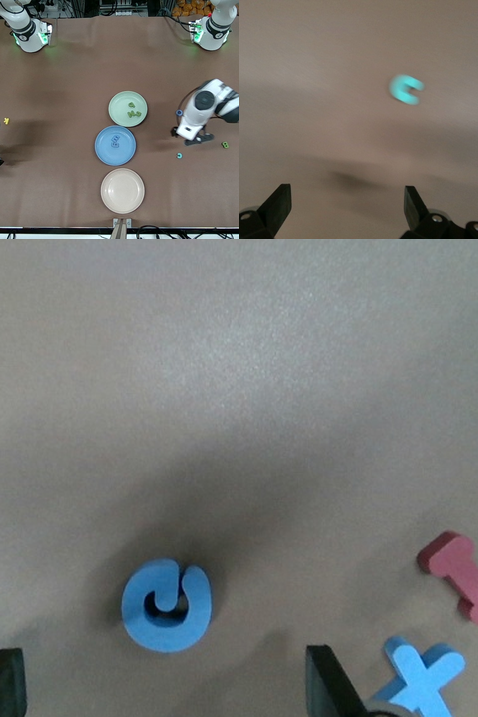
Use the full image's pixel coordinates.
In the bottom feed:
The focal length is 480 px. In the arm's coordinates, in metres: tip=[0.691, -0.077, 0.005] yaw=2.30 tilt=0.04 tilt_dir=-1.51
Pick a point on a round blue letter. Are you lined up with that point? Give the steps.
Round blue letter: at (166, 605)
Going straight down, the gripper lands at: (166, 650)
Error right in the picture: about 0.000 m
Error up in the picture: about 0.017 m
Picture right, in the arm's axes = (cos(yaw), sin(yaw)) = (cos(2.30), sin(2.30)) = (-0.666, 0.746)
Picture up, in the arm's axes = (-sin(yaw), cos(yaw)) = (-0.746, -0.666)
Move = error right * picture right + error up * picture up = 0.000 * (-0.666, 0.746) + 0.017 * (-0.746, -0.666) = (-0.013, -0.011) m
Target = tip + move = (0.691, -0.077) + (-0.013, -0.011) = (0.678, -0.088) m
Length of the move = sqrt((-0.013)^2 + (-0.011)^2) = 0.017 m
Lined up (within 0.02 m)? 0.017 < 0.02, so yes
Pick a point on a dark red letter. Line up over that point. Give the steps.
Dark red letter: at (466, 576)
Going straight down, the gripper lands at: (166, 650)
Error right in the picture: about 0.103 m
Error up in the picture: about 0.026 m
Picture right, in the arm's axes = (cos(yaw), sin(yaw)) = (cos(2.30), sin(2.30)) = (-0.666, 0.746)
Picture up, in the arm's axes = (-sin(yaw), cos(yaw)) = (-0.746, -0.666)
Move = error right * picture right + error up * picture up = 0.103 * (-0.666, 0.746) + 0.026 * (-0.746, -0.666) = (-0.088, 0.060) m
Target = tip + move = (0.691, -0.077) + (-0.088, 0.060) = (0.603, -0.017) m
Length of the move = sqrt((-0.088)^2 + 0.060^2) = 0.107 m
Already lined up (within 0.02 m)? 0.107 >= 0.02, so no
